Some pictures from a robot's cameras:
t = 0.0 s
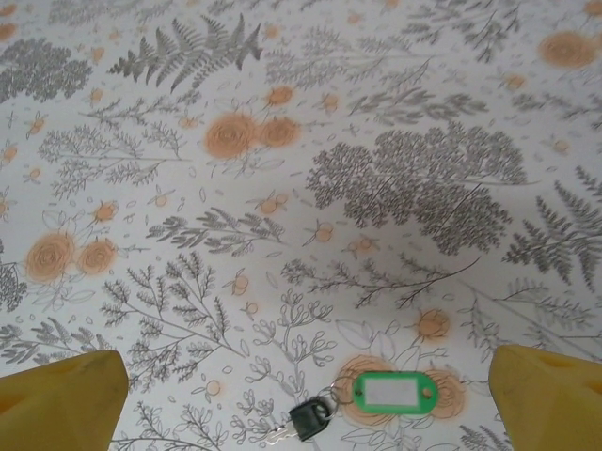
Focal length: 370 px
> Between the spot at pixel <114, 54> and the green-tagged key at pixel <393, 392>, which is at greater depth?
spot at pixel <114, 54>
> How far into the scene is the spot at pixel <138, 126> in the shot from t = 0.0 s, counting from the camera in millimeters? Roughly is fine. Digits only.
329
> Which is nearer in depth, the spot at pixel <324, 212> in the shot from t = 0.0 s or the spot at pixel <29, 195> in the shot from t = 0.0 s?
spot at pixel <324, 212> in the shot from t = 0.0 s
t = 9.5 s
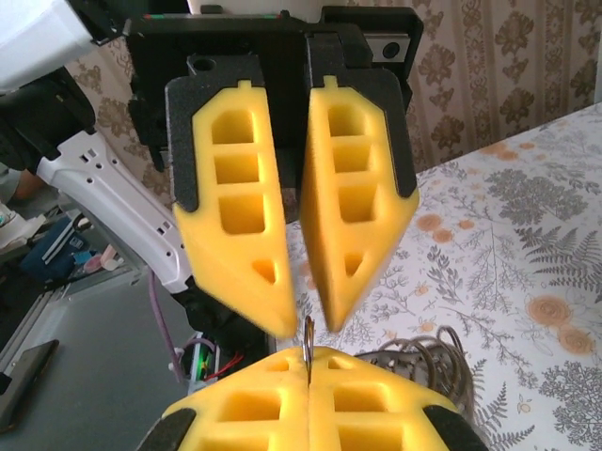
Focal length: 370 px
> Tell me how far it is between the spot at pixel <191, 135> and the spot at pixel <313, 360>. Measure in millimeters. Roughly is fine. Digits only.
62
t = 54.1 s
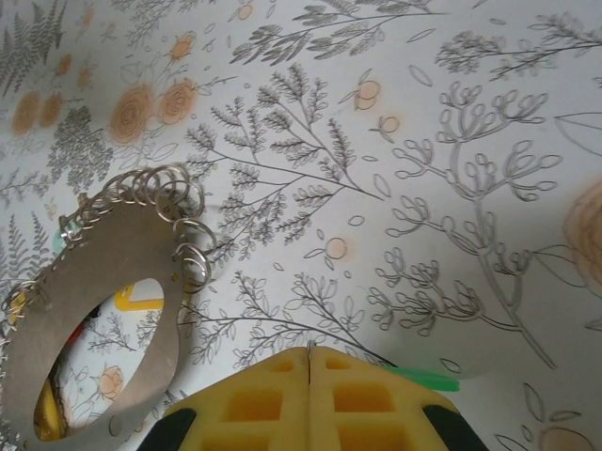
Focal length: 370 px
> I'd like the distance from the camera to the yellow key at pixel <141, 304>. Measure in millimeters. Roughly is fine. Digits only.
196
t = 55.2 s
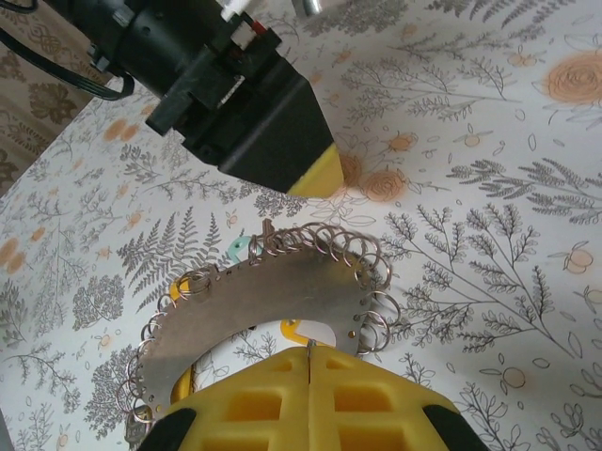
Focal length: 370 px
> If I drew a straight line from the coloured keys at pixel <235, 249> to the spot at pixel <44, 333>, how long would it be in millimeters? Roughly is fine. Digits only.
211
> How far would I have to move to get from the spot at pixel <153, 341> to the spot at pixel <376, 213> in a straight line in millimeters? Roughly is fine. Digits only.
182
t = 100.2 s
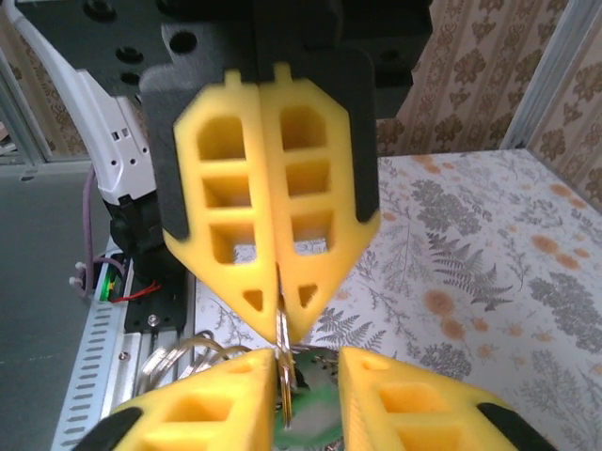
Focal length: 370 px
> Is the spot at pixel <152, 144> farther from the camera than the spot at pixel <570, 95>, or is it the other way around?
spot at pixel <570, 95>
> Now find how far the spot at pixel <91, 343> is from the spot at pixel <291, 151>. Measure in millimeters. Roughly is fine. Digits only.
453
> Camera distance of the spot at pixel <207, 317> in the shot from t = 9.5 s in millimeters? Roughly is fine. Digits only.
431
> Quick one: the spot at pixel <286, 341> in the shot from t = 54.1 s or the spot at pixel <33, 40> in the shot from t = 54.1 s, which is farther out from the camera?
spot at pixel <33, 40> in the shot from t = 54.1 s
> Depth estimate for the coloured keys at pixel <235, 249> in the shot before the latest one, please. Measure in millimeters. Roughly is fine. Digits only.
287
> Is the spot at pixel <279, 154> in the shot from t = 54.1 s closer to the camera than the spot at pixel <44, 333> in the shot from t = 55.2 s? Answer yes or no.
yes
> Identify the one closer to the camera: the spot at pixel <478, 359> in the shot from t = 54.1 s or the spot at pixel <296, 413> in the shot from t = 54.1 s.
spot at pixel <296, 413> in the shot from t = 54.1 s
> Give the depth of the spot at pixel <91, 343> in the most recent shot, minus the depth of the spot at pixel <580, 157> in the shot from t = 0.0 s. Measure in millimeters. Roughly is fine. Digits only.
172
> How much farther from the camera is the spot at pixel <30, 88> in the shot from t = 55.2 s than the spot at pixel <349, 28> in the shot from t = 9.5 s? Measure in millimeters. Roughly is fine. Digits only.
462
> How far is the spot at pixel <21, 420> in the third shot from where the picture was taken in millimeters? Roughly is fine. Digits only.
209
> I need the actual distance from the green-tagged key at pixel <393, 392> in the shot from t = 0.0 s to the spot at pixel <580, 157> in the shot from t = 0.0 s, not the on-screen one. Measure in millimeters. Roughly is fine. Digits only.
210
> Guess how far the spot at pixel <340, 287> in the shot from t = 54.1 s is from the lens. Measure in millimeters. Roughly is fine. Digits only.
145
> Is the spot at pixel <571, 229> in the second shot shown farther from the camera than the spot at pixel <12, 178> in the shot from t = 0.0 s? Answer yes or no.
yes
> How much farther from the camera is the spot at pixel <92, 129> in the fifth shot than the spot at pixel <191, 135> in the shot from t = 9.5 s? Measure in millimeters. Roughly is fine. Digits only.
264
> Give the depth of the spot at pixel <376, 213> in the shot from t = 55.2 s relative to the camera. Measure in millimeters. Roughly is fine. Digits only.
249
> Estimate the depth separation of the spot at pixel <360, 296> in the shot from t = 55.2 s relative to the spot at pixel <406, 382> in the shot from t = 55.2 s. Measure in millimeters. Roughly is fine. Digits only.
150
